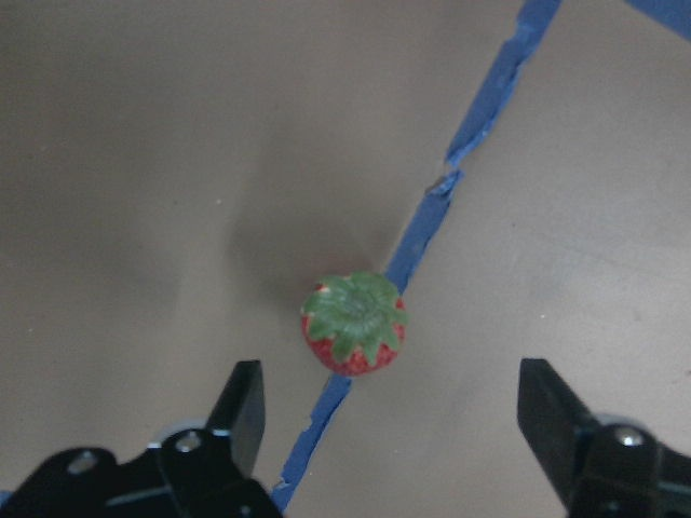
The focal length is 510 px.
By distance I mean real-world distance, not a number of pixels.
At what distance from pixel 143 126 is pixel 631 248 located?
16.4 cm

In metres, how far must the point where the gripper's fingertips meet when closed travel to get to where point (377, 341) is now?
0.022

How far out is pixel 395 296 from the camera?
149 millimetres

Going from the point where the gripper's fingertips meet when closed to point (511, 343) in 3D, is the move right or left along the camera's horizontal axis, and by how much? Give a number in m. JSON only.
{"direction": "right", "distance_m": 0.048}

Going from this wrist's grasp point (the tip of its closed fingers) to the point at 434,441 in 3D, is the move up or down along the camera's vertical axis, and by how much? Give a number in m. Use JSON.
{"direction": "down", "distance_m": 0.039}

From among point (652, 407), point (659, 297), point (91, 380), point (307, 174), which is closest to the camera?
point (307, 174)

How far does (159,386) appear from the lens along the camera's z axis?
0.564 feet

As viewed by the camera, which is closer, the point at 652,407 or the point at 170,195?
the point at 170,195

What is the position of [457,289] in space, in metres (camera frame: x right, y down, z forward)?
(0.036, 0.011, 0.175)

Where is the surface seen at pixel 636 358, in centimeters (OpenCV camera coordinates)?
(11.7, 4.2, 20.8)

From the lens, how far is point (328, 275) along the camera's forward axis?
162 mm

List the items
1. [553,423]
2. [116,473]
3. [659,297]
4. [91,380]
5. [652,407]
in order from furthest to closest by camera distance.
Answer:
[652,407]
[659,297]
[91,380]
[553,423]
[116,473]

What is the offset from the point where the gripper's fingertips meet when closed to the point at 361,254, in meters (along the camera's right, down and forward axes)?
(-0.009, -0.040, 0.001)

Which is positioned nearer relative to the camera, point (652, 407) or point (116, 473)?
point (116, 473)

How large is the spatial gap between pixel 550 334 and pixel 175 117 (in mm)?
151

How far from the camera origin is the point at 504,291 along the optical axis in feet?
0.587

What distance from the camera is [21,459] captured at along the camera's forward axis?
17.7 cm

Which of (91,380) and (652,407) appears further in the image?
(652,407)

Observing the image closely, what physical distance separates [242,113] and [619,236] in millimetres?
133

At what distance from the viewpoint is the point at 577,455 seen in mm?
109

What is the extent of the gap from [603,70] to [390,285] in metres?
0.088

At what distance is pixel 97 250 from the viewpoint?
0.473 ft

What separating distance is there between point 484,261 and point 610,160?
0.051 metres

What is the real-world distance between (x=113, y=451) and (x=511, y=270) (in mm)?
156

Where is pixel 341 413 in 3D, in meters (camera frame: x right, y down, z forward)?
(-0.005, 0.060, 0.194)

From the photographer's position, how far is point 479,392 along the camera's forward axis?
0.661 feet

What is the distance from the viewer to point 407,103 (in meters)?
0.140
